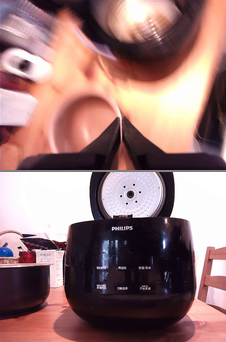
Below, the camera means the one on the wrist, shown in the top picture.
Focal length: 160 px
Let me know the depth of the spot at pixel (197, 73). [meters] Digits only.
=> 0.389
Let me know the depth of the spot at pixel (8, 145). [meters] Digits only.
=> 0.534
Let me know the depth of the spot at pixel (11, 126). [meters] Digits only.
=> 0.553
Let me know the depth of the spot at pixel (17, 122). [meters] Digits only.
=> 0.512
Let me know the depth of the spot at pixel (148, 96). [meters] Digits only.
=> 0.414
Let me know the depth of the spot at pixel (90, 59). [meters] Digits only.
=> 0.508
